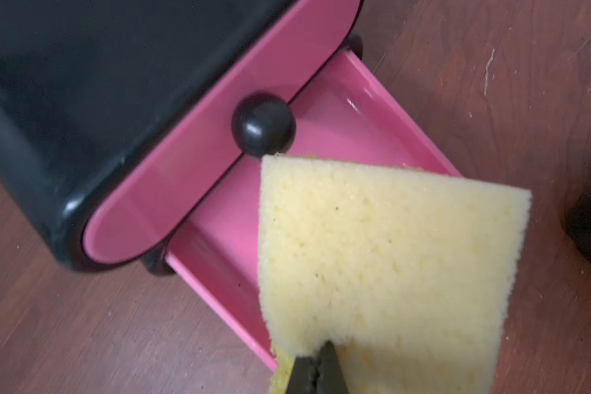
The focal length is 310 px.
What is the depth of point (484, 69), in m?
0.31
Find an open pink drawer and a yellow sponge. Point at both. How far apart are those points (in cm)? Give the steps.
Open pink drawer: pixel (221, 297), depth ~ 19.3 cm
Yellow sponge: pixel (384, 249), depth ~ 8.4 cm
Gap across the image ~ 9.1 cm
Depth gap = 19.3 - 8.4 = 10.9 cm
Distance = sqrt(gap across the image**2 + depth gap**2) = sqrt(9.1**2 + 10.9**2) = 14.2 cm
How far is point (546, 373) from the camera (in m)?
0.24
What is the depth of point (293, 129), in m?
0.15
